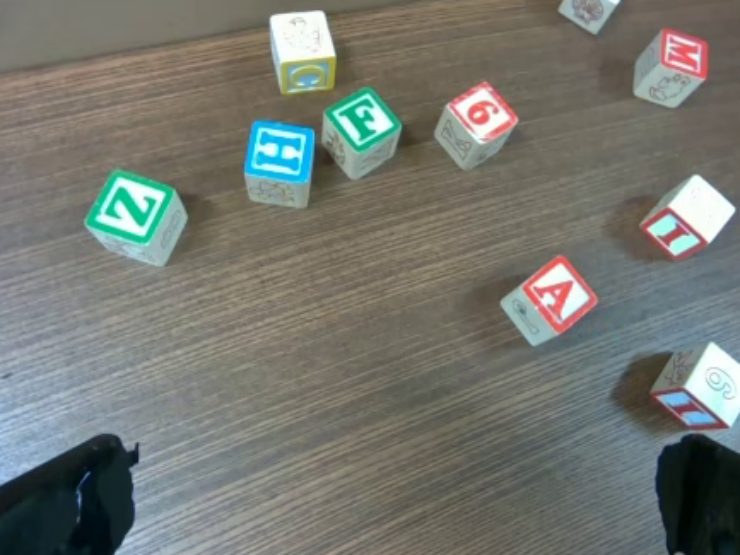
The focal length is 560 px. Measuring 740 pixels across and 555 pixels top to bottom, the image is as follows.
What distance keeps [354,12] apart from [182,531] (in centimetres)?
29.7

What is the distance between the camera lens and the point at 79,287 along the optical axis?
0.27m

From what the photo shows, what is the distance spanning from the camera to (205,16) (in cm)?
31.2

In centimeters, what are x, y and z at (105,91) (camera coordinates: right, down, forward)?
(-14.2, -10.1, 30.5)

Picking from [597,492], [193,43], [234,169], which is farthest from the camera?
[193,43]

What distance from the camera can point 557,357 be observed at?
0.929 ft

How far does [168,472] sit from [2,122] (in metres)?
0.20

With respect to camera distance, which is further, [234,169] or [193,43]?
[193,43]

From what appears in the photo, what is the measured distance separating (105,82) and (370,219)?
0.16 meters

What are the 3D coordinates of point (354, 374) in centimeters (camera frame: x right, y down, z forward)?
(-0.7, 4.7, 27.1)

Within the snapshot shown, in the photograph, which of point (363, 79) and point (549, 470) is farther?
point (363, 79)

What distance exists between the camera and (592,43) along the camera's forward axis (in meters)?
0.35

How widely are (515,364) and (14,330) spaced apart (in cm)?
23.7

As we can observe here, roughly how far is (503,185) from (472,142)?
1.46 inches

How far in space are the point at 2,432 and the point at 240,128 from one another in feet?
0.59

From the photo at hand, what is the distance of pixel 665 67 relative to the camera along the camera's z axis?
31.6 centimetres

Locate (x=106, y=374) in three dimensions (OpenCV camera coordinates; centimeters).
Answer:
(-11.9, 4.4, 26.1)

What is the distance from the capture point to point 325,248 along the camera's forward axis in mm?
289

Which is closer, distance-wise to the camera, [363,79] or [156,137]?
[156,137]

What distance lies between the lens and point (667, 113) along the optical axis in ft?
1.12

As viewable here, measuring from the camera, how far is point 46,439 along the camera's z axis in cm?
25.0

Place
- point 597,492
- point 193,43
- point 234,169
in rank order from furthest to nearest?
point 193,43 → point 234,169 → point 597,492

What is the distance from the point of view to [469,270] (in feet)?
0.96
